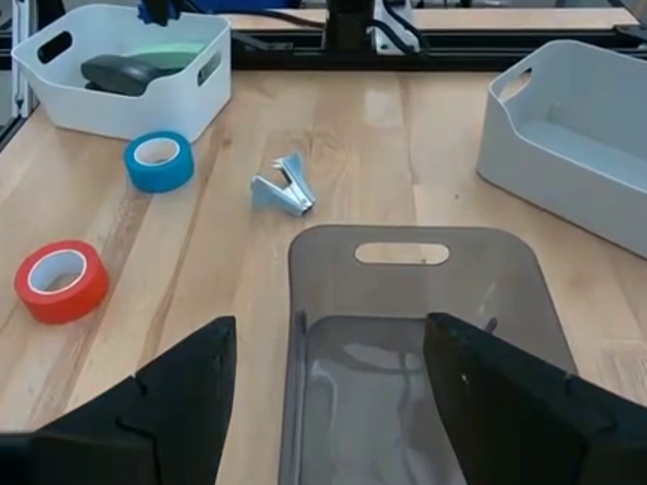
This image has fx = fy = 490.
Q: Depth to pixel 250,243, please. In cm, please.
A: 39.5 cm from the camera.
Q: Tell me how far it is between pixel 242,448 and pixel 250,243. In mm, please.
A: Around 167 mm, point to point.
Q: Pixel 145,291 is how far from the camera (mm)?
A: Roughly 358 mm from the viewpoint.
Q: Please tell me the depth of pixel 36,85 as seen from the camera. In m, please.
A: Estimated at 0.473 m.
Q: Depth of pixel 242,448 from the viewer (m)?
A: 0.280 m.
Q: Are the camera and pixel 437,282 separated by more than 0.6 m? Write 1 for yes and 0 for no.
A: 0
